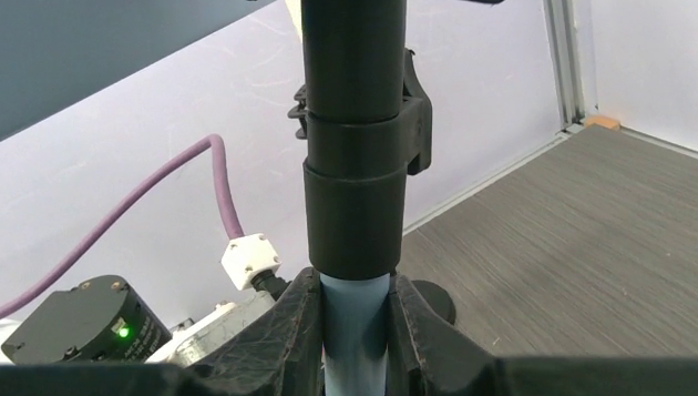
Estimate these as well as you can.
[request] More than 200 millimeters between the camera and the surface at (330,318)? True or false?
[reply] False.
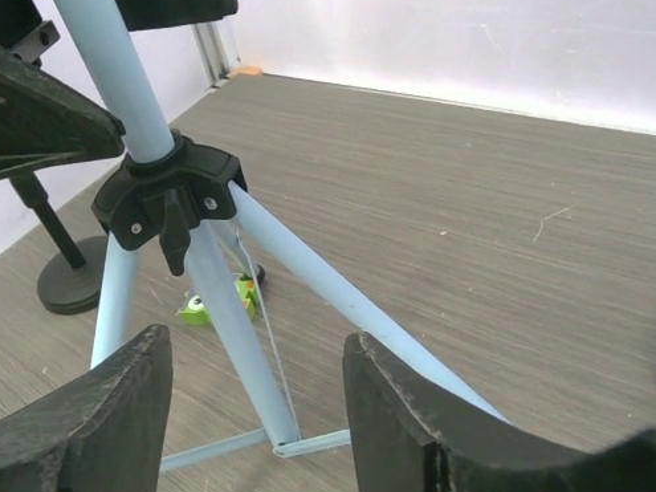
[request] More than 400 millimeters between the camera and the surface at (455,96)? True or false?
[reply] True.
